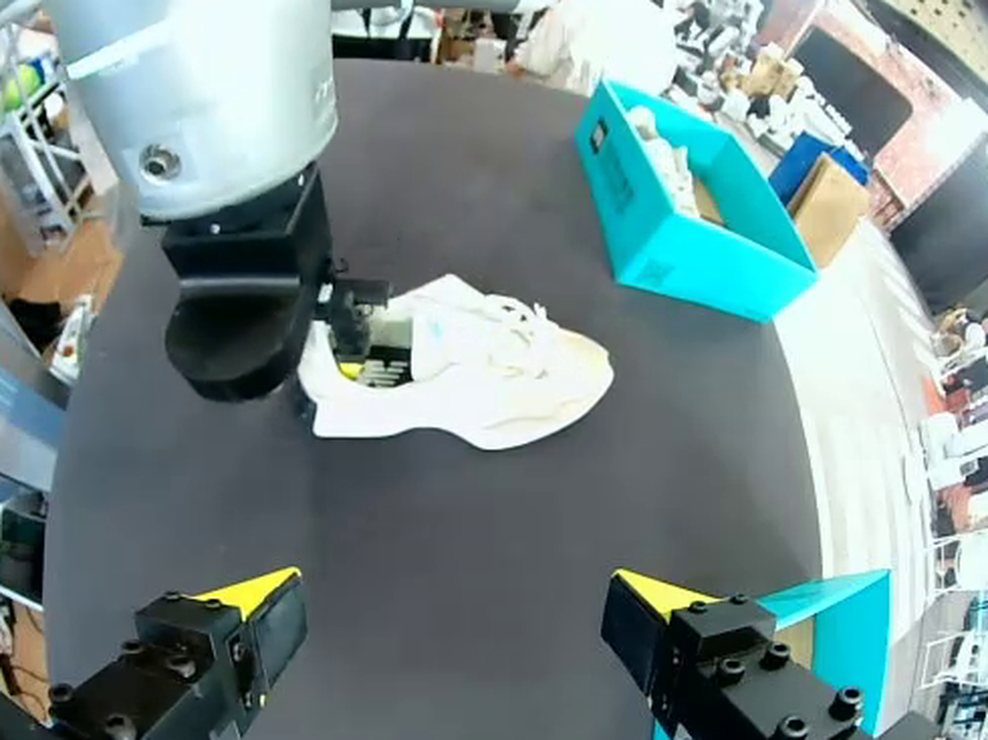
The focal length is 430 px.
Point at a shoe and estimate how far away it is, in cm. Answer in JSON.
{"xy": [476, 365], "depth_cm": 30.9}
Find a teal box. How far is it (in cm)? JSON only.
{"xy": [745, 269], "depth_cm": 43.5}
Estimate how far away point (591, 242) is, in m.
0.52
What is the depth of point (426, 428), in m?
0.39
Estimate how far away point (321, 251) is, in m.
0.20
